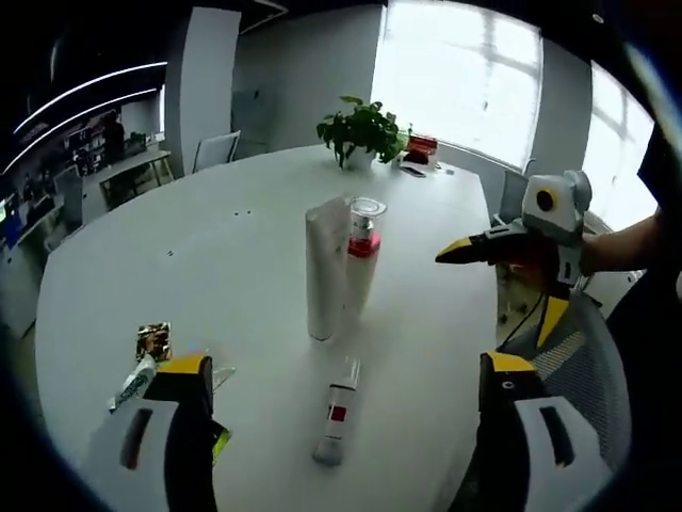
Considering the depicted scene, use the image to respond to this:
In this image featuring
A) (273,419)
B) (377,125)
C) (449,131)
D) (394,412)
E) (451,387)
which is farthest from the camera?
(449,131)

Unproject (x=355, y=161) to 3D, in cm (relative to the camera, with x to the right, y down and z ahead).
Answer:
(4.1, -41.3, 93.7)

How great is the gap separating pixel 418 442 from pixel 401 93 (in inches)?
104.35

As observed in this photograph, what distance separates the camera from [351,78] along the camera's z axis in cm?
198.8

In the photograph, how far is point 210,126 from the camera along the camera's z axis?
2.060m

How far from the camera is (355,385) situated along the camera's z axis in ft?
0.663

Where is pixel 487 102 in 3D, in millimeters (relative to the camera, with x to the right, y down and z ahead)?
(1419, -1524, 1532)

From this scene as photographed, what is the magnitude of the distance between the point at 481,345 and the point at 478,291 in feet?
0.431

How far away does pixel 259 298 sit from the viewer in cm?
31.7

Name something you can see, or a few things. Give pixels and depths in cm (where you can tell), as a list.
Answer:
- tall white tube [323, 272]: 18.0 cm
- green potted plant [362, 130]: 81.6 cm
- small white tube [135, 379]
- round white table [213, 267]: 35.5 cm
- flat printed sachet [152, 339]
- red label [338, 412]: 17.4 cm

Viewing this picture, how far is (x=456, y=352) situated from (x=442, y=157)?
2283 mm

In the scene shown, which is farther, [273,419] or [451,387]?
[451,387]

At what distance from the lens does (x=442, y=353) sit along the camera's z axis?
0.268m

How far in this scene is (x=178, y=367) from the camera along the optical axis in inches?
2.93

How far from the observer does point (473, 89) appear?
5.001ft

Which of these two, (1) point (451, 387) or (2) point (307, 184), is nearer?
(1) point (451, 387)

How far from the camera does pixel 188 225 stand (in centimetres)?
45.7

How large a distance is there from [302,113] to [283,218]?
2.625m
